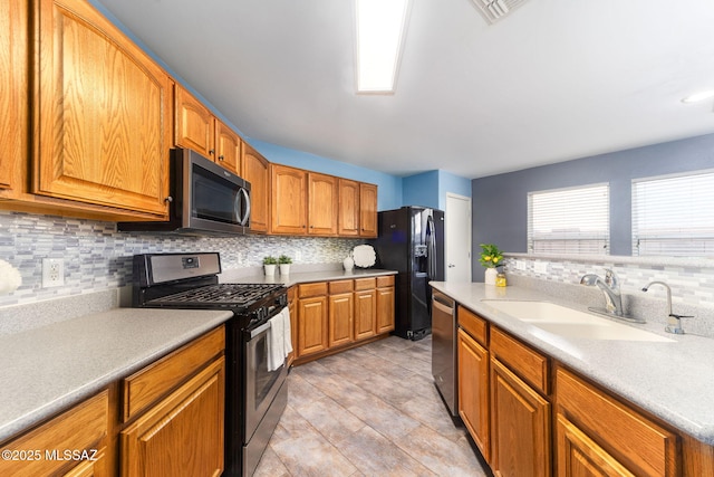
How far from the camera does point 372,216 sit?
3.71 meters

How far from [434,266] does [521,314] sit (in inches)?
80.0

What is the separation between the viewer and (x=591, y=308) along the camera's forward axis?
4.49 feet

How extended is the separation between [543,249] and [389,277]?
103 inches

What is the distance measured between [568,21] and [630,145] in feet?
9.58

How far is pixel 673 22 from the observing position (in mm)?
1439

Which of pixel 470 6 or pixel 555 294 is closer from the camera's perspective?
pixel 470 6

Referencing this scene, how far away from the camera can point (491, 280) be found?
2.14m

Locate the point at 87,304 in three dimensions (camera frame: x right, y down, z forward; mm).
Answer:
(-1271, 310, 1235)

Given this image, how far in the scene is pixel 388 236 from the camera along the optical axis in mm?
3639

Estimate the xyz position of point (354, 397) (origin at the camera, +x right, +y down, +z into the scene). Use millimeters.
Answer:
(-22, 1258, 2080)

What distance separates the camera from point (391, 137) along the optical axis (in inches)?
118

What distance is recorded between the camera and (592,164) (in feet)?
12.0

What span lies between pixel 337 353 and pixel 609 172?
4249 millimetres

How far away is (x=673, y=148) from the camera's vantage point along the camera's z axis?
3.08m

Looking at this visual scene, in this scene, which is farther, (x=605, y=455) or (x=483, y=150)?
(x=483, y=150)

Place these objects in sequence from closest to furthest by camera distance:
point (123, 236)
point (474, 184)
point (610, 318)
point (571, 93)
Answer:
1. point (610, 318)
2. point (123, 236)
3. point (571, 93)
4. point (474, 184)

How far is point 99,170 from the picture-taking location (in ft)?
3.20

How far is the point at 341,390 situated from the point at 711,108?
4.13 m

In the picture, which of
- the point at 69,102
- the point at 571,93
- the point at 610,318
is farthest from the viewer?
the point at 571,93

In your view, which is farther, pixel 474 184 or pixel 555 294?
pixel 474 184

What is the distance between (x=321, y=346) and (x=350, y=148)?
235cm

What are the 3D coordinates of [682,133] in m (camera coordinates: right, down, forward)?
(3.59, -1.16, 2.89)
